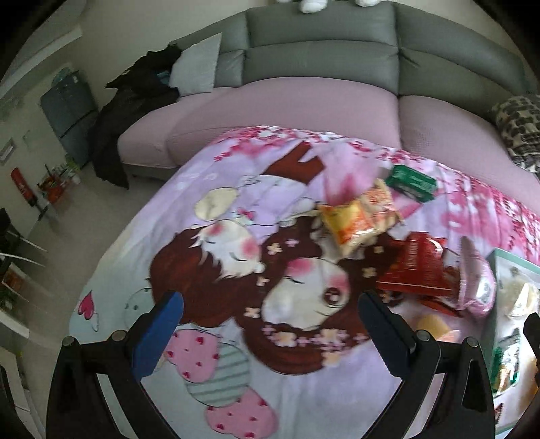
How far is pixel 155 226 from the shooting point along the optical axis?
11.17 inches

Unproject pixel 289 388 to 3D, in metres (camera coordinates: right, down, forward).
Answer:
(0.018, 0.136, 0.144)

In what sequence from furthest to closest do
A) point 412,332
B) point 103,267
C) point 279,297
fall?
point 103,267, point 279,297, point 412,332

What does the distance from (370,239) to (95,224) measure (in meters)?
1.642

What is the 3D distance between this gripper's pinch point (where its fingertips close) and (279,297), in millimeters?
75

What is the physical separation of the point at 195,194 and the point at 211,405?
28.3cm

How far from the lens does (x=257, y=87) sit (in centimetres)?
68.1

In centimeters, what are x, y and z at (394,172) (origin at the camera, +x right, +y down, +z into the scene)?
(17.4, -8.5, 24.3)

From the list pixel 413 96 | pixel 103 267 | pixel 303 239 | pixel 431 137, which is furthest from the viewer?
pixel 413 96

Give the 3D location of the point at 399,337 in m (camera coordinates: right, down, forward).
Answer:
(0.052, 0.042, 0.063)

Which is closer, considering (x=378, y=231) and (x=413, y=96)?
(x=378, y=231)

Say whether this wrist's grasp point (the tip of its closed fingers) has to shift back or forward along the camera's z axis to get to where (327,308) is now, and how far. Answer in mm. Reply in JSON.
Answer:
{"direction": "forward", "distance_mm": 53}

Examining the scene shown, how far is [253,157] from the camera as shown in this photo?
337mm

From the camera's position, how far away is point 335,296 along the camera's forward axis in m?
0.188

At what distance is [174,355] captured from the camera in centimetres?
17.2

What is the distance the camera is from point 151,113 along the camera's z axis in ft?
2.786

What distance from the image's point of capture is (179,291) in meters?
0.214

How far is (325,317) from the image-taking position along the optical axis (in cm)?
17.8

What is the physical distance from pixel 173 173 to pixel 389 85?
1.003 metres

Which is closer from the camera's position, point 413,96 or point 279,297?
point 279,297

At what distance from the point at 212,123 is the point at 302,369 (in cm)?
64.6

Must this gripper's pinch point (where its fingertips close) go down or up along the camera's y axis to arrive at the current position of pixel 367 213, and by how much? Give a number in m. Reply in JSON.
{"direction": "up", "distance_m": 0.055}

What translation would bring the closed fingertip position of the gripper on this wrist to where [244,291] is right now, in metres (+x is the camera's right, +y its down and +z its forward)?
(-0.026, 0.026, 0.078)

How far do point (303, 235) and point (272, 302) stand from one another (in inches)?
3.22

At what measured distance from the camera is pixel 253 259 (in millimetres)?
229

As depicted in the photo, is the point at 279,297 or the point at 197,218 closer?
the point at 279,297

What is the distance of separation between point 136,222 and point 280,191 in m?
0.240
